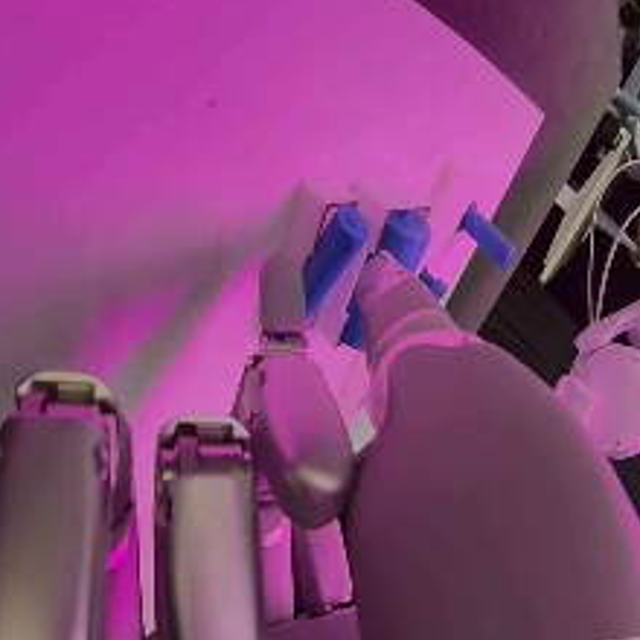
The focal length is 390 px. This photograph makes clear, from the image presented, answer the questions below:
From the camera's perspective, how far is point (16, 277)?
8.0cm

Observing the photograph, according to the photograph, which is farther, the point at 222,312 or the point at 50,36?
the point at 222,312

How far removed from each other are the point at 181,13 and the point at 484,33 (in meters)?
0.159

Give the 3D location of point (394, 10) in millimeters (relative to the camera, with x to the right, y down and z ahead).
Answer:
(24, -89, 124)

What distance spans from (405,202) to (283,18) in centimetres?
9.1

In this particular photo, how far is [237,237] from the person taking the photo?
13.4 cm

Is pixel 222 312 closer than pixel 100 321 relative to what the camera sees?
No

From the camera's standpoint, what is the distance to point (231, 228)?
0.425ft

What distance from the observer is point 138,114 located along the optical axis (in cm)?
8.5

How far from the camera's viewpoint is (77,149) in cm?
7.8

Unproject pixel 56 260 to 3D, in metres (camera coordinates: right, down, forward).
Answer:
(-0.066, -0.014, 0.087)

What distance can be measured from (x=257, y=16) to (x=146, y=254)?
61mm

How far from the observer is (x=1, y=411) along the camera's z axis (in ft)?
0.301

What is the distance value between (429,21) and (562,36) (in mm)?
199

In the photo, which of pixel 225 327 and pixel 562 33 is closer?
pixel 225 327

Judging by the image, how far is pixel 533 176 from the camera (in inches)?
15.81

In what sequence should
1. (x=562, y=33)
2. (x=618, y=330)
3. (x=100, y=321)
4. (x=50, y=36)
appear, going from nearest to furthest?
(x=50, y=36) → (x=100, y=321) → (x=562, y=33) → (x=618, y=330)

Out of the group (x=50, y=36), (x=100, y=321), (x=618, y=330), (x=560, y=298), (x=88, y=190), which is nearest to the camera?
(x=50, y=36)

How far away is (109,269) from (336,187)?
0.086 m

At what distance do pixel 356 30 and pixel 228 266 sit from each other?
78mm

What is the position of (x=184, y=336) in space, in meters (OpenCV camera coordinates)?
(-0.049, 0.004, 0.139)

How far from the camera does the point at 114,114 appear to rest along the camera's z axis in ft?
0.266

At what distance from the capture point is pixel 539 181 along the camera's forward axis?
1.439 feet
